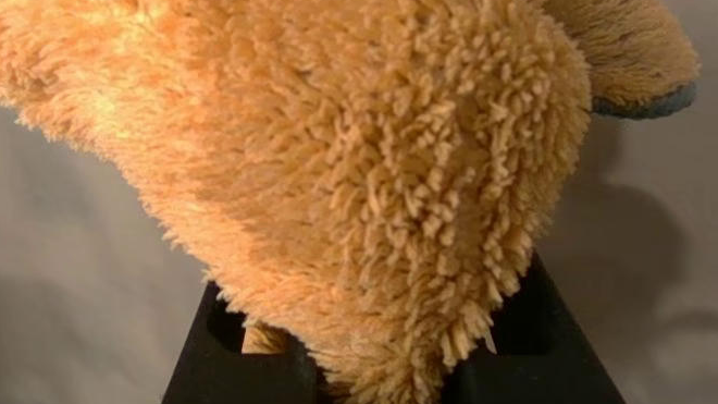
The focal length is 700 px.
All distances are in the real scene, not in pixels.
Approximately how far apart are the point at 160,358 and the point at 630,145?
0.699ft

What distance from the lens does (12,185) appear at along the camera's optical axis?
295 millimetres

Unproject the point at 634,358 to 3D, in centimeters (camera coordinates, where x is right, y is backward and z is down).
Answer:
(8.6, -22.9, 4.9)

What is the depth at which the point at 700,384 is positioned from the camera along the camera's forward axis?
0.734 feet

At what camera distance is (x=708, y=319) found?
215 mm

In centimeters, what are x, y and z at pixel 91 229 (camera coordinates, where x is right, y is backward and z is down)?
(-11.4, -29.0, 1.2)

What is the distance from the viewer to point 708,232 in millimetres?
206

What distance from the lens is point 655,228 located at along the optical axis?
0.211m

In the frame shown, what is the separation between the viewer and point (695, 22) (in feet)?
0.611

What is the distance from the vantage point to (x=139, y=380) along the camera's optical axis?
0.321 meters

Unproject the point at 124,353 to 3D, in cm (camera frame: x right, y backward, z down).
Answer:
(-10.7, -31.6, 6.9)

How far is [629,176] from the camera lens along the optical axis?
0.208 metres

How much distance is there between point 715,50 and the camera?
0.187 m
